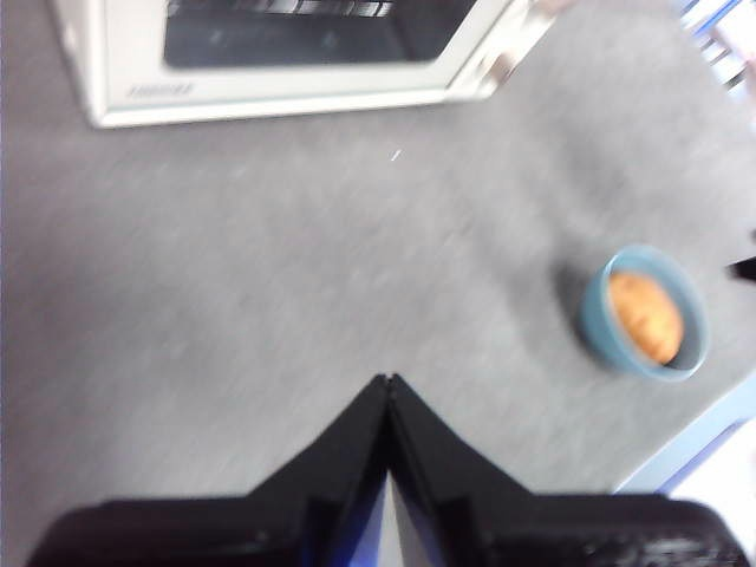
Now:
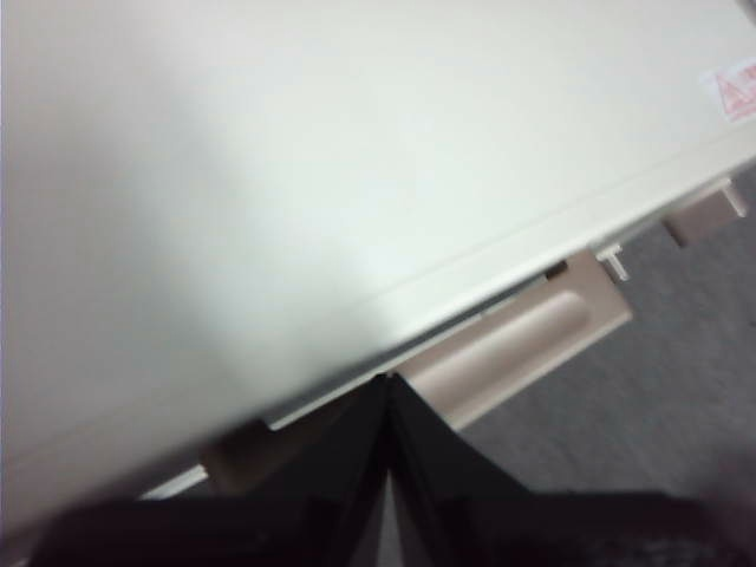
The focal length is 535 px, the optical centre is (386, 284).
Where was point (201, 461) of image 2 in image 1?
out of view
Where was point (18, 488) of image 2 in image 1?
out of view
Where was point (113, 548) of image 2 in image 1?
on the gripper
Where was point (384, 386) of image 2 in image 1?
on the gripper
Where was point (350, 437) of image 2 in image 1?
on the gripper
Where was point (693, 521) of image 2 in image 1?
on the gripper
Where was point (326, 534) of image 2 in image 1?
on the gripper
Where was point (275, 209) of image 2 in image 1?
out of view
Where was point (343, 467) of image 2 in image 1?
on the gripper
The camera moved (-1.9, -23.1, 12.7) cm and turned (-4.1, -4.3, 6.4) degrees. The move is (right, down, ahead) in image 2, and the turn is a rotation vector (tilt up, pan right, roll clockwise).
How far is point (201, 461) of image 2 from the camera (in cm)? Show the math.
Match in image 1: out of view, so can't triangulate
Estimated depth ≈ 13.7 cm
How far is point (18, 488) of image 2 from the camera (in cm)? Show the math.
Match in image 1: out of view, so can't triangulate
Estimated depth ≈ 10.3 cm
